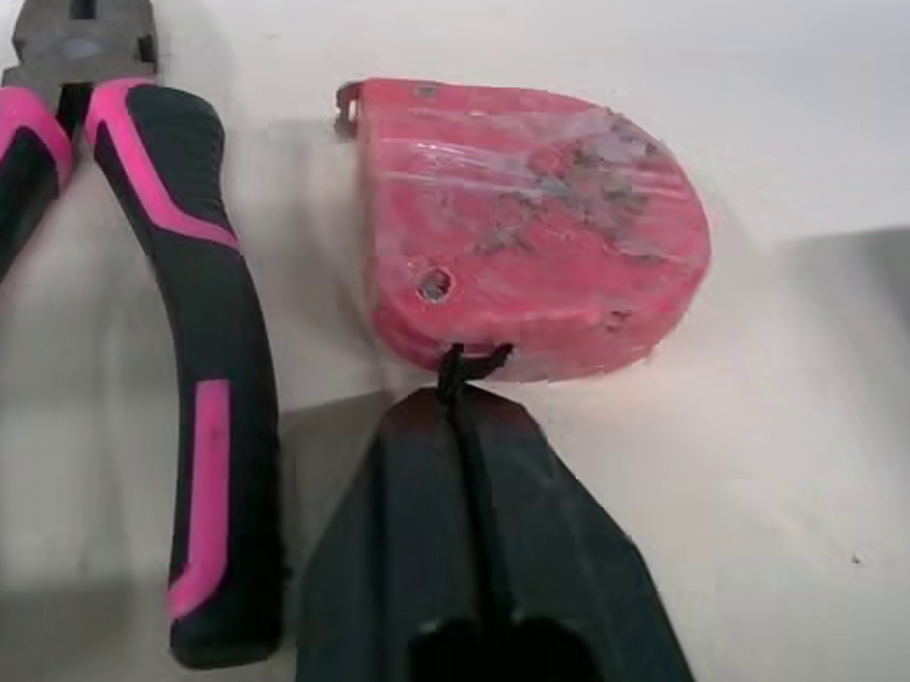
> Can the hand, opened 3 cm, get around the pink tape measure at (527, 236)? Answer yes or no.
No.
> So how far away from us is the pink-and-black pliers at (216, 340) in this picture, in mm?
About 92 mm.
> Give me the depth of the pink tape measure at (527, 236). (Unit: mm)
About 103 mm.
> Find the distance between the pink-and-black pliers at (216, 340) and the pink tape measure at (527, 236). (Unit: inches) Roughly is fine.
About 2 in.
